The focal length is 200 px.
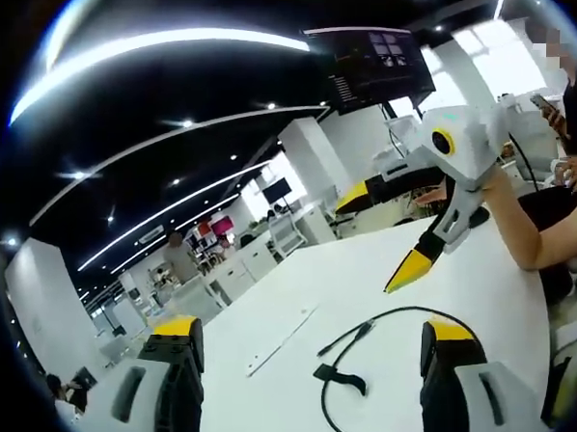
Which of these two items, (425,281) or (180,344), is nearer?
(180,344)

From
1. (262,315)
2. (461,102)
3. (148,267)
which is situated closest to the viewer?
(262,315)

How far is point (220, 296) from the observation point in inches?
87.09

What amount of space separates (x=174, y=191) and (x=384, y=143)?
5095mm

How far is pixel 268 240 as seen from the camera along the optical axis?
284.1 cm

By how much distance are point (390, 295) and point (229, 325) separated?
70.5 centimetres

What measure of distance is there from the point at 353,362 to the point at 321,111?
5.357 meters

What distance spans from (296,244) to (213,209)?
12.771 feet

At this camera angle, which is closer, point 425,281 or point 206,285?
point 425,281

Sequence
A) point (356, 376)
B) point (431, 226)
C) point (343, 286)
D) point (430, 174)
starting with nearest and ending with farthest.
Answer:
point (431, 226) → point (430, 174) → point (356, 376) → point (343, 286)

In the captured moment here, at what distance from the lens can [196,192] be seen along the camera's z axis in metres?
5.100

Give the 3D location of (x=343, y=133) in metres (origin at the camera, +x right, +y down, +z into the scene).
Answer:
(1.363, -2.108, 4.742)

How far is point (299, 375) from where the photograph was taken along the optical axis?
1.121ft

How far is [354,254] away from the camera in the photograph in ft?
2.607

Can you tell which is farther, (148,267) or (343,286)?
(148,267)

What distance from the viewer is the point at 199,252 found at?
4920 millimetres

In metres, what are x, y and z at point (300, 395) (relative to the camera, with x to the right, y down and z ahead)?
(0.013, 0.349, 0.282)

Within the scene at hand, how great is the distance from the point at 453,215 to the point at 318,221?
315.8 centimetres

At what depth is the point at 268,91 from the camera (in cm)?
307.3

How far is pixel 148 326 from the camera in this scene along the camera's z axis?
1.678 meters

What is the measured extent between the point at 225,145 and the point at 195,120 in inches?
53.32

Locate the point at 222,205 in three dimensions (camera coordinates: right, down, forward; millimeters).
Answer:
(-2007, -317, 5966)

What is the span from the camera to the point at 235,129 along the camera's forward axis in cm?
376.3
